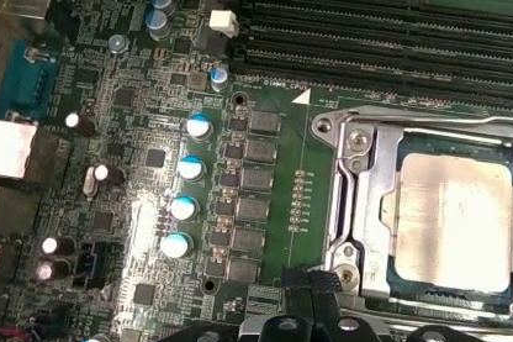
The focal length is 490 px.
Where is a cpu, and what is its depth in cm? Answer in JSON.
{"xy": [456, 220], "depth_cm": 16.6}
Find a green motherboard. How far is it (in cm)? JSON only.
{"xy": [133, 136], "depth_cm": 18.1}
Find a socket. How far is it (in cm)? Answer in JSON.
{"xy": [355, 161], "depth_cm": 17.5}
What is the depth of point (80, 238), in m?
0.171
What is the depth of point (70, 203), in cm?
17.4
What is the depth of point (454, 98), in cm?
18.4
